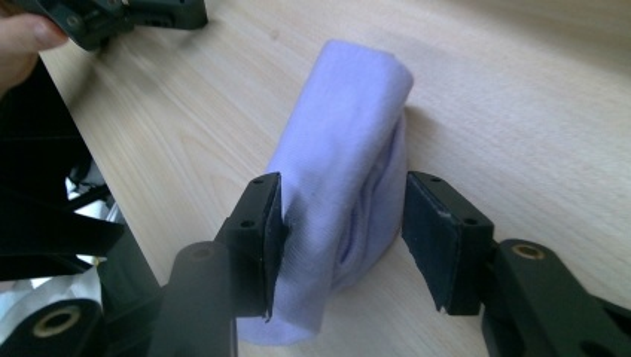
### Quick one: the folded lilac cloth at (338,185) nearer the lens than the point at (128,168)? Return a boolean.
true

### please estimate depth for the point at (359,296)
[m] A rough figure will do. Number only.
0.12

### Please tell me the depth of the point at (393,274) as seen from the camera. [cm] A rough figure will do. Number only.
12

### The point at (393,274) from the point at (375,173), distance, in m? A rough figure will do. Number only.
0.04

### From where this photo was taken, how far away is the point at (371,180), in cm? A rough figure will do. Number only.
10

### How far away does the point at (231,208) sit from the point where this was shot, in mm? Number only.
165

